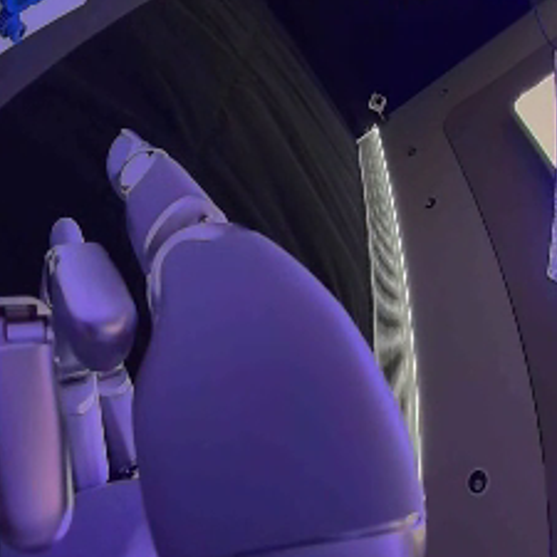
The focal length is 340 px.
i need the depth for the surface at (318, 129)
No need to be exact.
230 centimeters, roughly.

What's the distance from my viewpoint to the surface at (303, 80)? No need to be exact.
Depth: 252 centimeters.

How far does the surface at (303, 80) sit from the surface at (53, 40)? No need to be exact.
Just about 248 centimeters.

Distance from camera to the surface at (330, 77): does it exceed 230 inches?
No.

